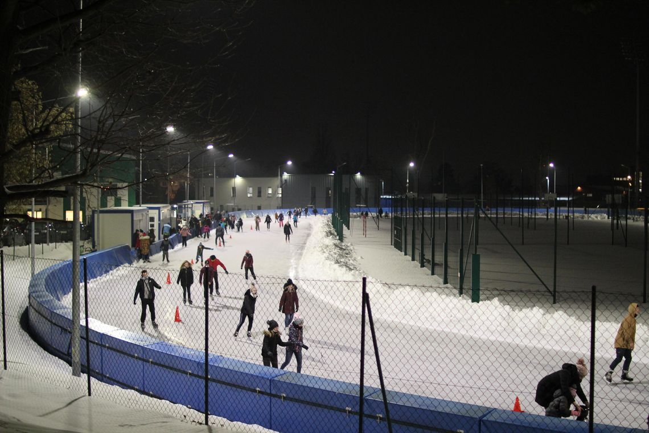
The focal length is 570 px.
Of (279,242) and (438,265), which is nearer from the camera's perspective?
(438,265)

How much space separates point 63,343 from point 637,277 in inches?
778

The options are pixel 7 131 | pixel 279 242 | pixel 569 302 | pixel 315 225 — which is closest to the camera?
pixel 7 131

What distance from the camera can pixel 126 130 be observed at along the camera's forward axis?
6.88m

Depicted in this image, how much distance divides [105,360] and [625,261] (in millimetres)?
24307

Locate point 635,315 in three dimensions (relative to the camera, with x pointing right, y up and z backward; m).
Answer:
(5.32, -1.70, -9.77)

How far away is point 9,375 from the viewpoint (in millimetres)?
9094

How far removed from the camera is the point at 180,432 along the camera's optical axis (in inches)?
266

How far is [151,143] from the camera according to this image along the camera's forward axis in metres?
8.27

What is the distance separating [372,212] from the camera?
77.0 m

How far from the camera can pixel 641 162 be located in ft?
251

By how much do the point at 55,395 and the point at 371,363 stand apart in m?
5.64

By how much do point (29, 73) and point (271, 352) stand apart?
5.57 metres

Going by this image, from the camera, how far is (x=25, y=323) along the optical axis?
14.3 m

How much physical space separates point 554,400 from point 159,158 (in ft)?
18.5

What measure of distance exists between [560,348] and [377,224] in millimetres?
35878

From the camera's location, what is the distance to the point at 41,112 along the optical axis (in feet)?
21.2

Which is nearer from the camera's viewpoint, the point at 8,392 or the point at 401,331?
the point at 8,392

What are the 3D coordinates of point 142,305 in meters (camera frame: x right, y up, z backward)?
(-4.40, -2.13, -13.77)

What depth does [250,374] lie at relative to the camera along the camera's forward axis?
7.73 metres

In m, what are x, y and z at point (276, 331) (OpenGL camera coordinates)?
(-0.82, -1.97, -9.79)

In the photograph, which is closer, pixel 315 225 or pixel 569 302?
pixel 569 302

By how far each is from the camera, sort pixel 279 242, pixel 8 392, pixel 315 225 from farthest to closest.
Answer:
1. pixel 315 225
2. pixel 279 242
3. pixel 8 392
